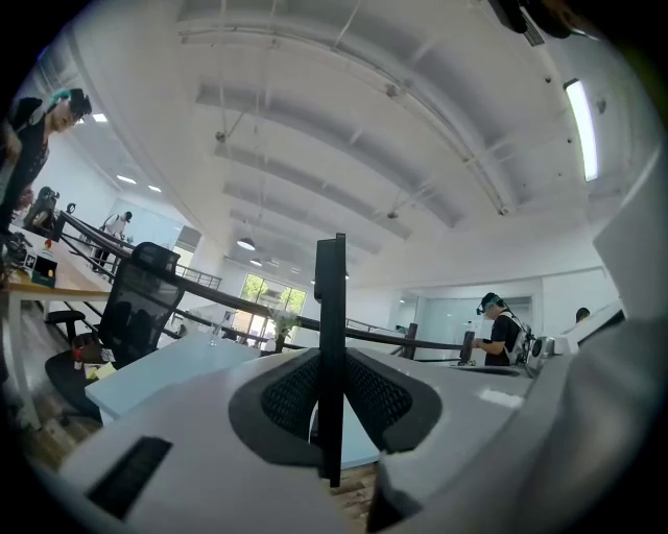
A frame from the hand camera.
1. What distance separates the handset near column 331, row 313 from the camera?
0.10 m
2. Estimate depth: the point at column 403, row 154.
2.14 m
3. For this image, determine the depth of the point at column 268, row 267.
7.29 m
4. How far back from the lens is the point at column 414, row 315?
4.81 m
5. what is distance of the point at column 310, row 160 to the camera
2.87 m
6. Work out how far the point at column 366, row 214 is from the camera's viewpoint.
3.96 m
